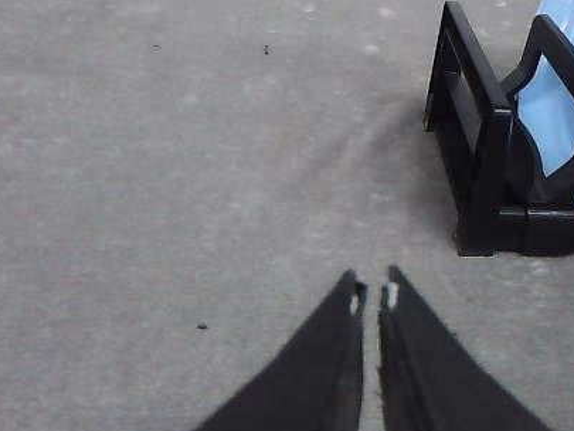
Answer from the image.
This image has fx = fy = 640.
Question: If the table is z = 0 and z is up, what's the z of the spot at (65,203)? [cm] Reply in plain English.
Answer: Measured up from the table, the spot at (65,203) is at 0.0 cm.

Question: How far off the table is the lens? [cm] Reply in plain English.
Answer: The lens's height over the table is 20.4 cm.

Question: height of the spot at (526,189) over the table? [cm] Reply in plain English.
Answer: Measured up from the table, the spot at (526,189) is at 2.4 cm.

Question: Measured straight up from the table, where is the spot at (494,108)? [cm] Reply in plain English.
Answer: Measured up from the table, the spot at (494,108) is at 7.7 cm.

